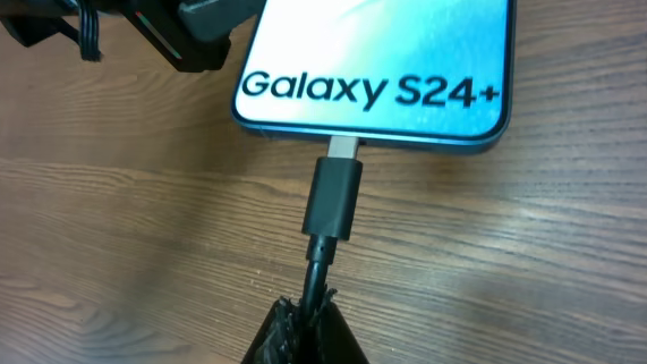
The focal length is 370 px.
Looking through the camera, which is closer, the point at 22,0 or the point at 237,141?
the point at 22,0

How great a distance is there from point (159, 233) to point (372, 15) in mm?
354

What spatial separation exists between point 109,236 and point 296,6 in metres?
0.409

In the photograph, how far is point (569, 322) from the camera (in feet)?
0.736

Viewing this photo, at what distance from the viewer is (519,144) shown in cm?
25.7

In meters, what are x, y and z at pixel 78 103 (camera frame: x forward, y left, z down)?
(0.507, 0.345, -0.110)

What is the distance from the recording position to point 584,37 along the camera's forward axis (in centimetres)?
25.4

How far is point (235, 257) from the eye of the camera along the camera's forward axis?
0.338 m

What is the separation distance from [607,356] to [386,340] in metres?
0.130

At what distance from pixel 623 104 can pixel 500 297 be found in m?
0.145

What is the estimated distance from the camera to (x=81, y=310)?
0.416 meters

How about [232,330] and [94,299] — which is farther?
[94,299]

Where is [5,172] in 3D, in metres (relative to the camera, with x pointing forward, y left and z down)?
(0.558, 0.499, -0.014)

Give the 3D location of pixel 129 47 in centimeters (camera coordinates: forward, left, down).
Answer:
(48.2, 25.9, -18.0)

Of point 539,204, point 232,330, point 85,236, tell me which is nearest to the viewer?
point 539,204

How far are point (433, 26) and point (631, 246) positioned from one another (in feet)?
0.688

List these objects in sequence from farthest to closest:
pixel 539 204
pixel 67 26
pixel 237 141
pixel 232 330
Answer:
pixel 237 141 → pixel 232 330 → pixel 539 204 → pixel 67 26

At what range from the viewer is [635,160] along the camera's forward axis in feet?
0.746

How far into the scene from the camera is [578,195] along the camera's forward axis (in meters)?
0.236

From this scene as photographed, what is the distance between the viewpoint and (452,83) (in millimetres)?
93

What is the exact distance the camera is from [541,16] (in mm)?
269

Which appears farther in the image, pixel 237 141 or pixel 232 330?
pixel 237 141

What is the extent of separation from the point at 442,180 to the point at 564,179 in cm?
7.6
